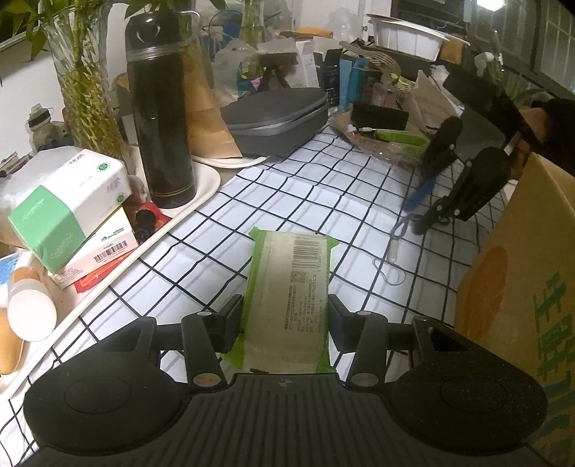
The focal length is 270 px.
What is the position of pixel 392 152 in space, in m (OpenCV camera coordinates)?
(0.186, -0.150, 0.418)

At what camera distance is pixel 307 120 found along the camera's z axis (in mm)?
397

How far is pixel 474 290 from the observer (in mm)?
189

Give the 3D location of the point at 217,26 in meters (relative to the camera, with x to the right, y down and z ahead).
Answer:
(-0.175, -0.551, 0.512)

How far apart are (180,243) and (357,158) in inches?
12.60

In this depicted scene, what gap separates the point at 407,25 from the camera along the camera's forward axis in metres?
0.480

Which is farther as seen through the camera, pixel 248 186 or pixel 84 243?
pixel 248 186

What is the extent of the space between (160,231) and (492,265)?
0.323m

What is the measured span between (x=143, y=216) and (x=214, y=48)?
0.538 metres

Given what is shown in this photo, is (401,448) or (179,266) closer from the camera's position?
(401,448)

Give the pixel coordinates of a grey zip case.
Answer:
(277, 119)

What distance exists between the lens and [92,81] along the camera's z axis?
23.8 centimetres

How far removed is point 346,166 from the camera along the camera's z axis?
40.7cm

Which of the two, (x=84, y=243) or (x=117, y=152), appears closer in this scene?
(x=84, y=243)

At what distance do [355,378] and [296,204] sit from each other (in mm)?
282

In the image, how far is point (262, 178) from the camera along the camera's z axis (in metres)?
0.372

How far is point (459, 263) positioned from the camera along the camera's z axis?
0.869 feet

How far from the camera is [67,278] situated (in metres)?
0.205

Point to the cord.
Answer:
(395, 244)

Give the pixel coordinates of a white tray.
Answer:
(208, 180)

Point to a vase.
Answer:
[83, 72]

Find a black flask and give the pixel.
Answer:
[158,108]

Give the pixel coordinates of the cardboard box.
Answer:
(518, 287)
